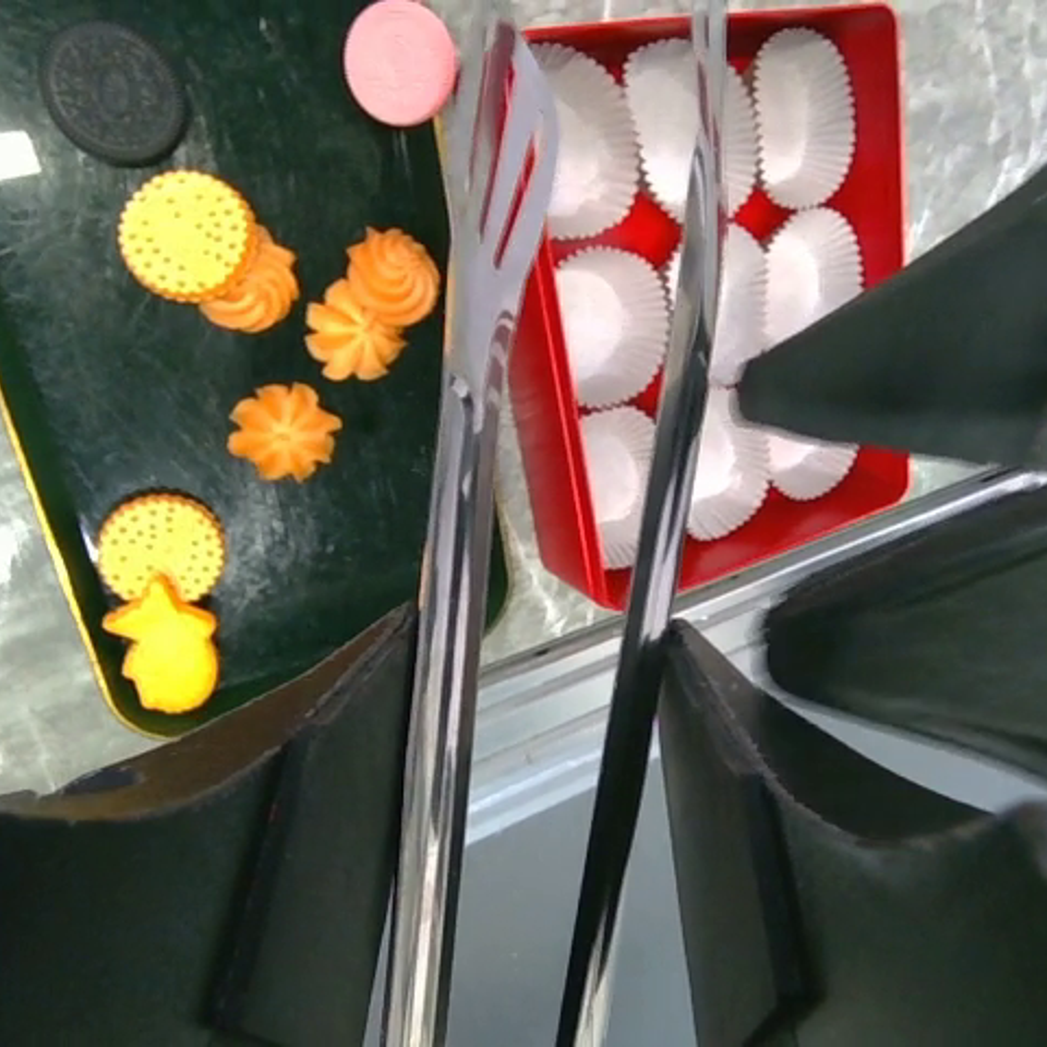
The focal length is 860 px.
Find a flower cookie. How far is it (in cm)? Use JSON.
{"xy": [284, 435], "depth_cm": 35.6}
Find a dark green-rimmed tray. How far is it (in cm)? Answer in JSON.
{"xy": [114, 380], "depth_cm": 33.3}
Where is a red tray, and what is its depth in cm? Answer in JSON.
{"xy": [784, 524], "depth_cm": 46.8}
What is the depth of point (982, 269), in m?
0.16
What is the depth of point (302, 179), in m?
0.34
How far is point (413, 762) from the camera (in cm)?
12.7
